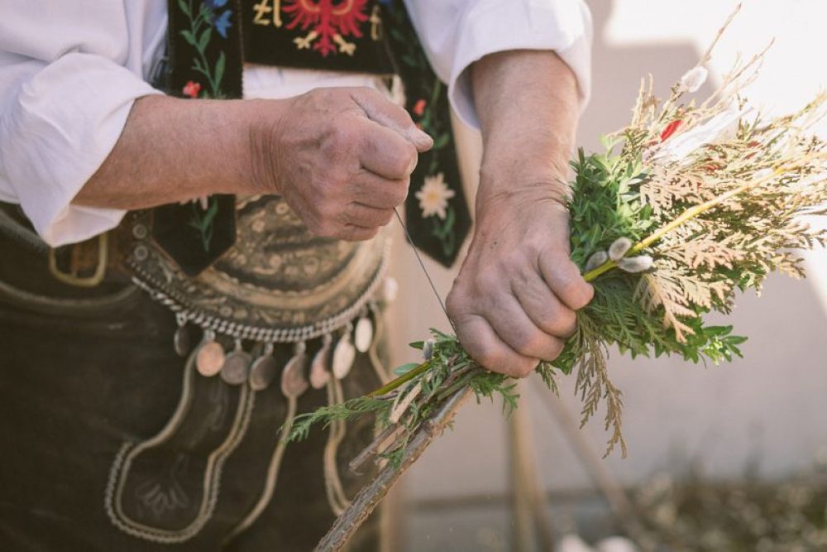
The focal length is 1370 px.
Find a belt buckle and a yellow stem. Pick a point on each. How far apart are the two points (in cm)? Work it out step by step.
Belt buckle: pixel (74, 271), depth ≈ 91.5 cm
Yellow stem: pixel (681, 220), depth ≈ 78.4 cm
Offset across the image ≈ 38.2 cm
Depth offset = 91.5 - 78.4 = 13.1 cm
Straight-line distance = √(offset across the image² + depth offset²) = √(38.2² + 13.1²) = 40.4 cm
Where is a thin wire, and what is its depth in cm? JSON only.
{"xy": [423, 268], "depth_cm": 83.5}
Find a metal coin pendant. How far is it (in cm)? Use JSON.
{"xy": [321, 365], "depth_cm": 99.9}
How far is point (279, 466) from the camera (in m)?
1.006
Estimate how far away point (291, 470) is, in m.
1.014
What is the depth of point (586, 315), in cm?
80.7
